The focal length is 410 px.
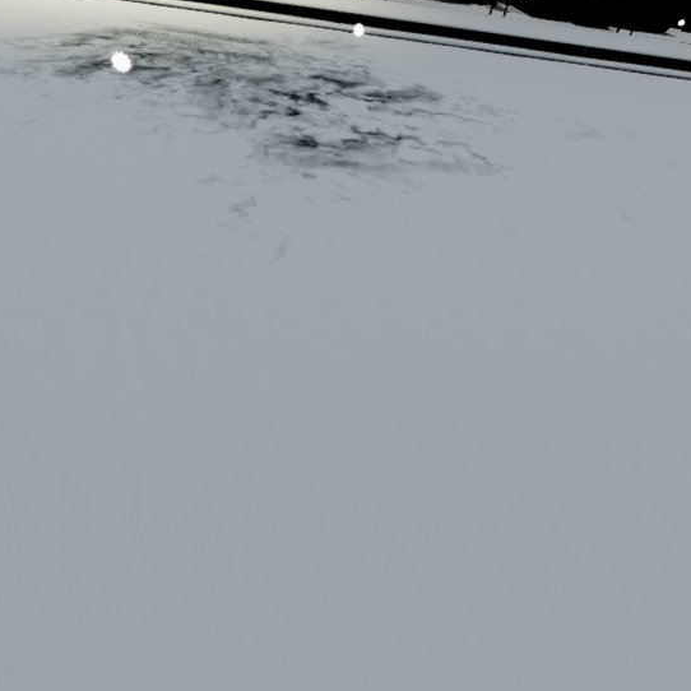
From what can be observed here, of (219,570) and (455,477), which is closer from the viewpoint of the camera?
(219,570)

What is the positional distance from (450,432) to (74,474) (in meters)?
1.46

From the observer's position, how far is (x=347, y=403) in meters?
1.80

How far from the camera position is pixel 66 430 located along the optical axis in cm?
155

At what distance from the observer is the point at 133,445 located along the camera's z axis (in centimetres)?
153

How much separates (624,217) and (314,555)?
3.68 metres

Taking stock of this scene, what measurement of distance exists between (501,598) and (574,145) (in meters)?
4.93

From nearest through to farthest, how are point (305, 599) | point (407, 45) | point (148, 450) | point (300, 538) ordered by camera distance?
point (305, 599) → point (300, 538) → point (148, 450) → point (407, 45)

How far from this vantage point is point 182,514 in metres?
1.39

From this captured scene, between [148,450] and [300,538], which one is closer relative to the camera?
[300,538]

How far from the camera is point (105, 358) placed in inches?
70.7

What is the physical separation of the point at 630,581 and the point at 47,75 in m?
6.28

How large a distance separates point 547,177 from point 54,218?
407cm

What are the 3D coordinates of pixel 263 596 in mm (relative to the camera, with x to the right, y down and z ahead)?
(-257, 777, 1268)

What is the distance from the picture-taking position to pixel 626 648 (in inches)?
51.7

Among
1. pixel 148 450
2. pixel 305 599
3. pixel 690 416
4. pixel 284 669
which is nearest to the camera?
pixel 284 669

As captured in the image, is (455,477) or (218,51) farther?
(218,51)

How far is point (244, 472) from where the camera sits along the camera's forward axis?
1.52 meters

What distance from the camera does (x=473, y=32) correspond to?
8.23m

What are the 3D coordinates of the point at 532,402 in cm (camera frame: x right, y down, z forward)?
(87, 27, 196)

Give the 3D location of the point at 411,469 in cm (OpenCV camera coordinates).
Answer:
(26, 49, 164)

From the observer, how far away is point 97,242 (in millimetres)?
2351

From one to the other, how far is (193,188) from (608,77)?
852cm
